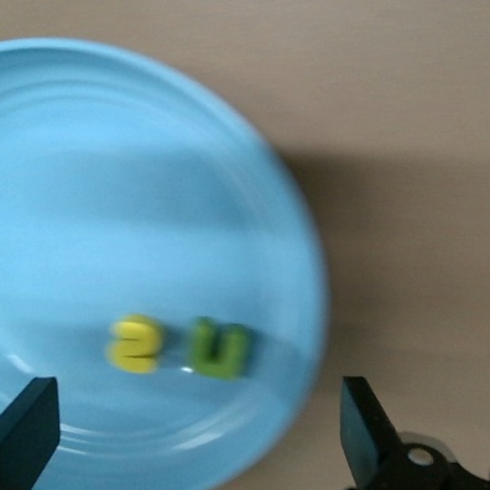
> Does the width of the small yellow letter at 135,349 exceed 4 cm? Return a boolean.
False
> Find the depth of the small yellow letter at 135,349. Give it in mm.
About 199 mm from the camera.
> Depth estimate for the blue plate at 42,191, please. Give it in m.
Looks like 0.194 m.
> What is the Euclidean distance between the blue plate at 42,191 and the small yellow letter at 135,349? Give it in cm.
They're about 7.5 cm apart.
